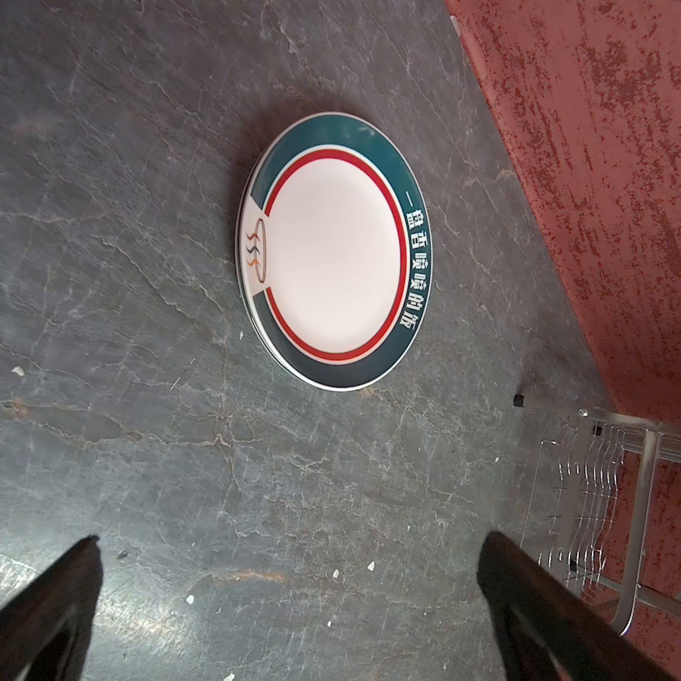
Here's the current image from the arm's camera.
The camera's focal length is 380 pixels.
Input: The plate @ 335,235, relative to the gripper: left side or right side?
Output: right
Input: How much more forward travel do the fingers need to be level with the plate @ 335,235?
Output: 26.1 centimeters
